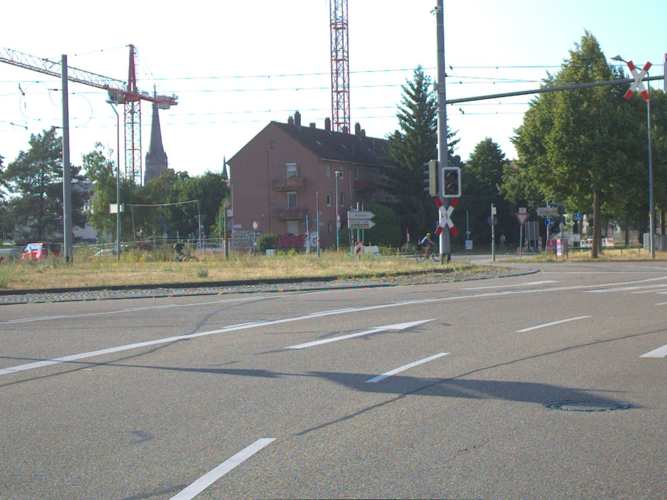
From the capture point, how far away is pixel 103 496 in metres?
8.12

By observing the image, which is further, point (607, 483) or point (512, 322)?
point (512, 322)

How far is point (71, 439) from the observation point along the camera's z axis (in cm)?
1039

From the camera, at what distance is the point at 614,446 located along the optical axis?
388 inches

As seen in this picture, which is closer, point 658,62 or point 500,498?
point 500,498

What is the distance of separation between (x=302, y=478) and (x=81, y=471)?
57.0 inches

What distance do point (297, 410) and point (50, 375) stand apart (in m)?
3.81

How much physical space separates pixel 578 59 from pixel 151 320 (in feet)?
194

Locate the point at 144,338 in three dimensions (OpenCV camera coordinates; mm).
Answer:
(-2577, 1192, 19524)

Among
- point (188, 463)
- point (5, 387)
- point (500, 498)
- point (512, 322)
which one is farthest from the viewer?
point (512, 322)

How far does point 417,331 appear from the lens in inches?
783

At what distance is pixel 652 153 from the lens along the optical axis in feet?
245

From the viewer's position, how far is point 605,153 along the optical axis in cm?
7427

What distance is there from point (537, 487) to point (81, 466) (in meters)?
2.89

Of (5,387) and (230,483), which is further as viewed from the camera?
(5,387)

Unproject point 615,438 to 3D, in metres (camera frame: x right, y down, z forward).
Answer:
(2.00, 1.34, 10.14)

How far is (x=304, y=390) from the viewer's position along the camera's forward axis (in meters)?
13.3

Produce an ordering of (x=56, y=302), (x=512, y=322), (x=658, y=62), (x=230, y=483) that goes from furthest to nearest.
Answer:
(x=658, y=62) → (x=56, y=302) → (x=512, y=322) → (x=230, y=483)

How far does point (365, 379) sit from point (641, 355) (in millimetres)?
3819

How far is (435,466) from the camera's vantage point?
911 cm

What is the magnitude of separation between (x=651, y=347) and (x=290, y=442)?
323 inches

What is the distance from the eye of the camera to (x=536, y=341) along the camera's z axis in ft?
59.7

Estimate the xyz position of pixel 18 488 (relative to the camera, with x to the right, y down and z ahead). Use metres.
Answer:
(-1.84, 1.39, 8.37)
